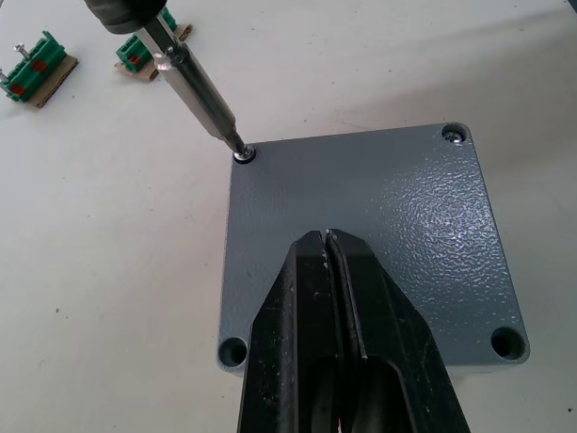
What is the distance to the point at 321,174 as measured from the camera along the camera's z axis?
11.6 cm

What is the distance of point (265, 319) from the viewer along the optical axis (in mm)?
66

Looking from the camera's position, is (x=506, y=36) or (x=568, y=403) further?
(x=506, y=36)

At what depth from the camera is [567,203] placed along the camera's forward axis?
0.510 feet

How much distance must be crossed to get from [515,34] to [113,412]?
0.908 ft

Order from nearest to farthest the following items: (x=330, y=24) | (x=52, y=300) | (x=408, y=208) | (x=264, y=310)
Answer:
(x=264, y=310), (x=408, y=208), (x=52, y=300), (x=330, y=24)

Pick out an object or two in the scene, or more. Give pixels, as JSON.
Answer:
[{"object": "flat grey-blue plastic lid", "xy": [364, 232]}]

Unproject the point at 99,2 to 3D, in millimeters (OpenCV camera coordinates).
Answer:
(-38, -43, 73)

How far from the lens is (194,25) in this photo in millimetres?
251

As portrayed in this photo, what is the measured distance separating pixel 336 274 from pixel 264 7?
23.1 cm

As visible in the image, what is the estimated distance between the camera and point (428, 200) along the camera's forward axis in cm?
10.7

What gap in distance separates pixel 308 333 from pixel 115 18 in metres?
0.07

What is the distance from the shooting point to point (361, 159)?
0.382 ft

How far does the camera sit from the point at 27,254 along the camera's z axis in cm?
19.3

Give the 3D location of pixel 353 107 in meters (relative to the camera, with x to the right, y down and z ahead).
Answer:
(0.035, -0.059, 0.198)

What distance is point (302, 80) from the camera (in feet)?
0.70

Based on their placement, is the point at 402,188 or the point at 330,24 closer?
the point at 402,188

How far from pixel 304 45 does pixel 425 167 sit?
0.490ft
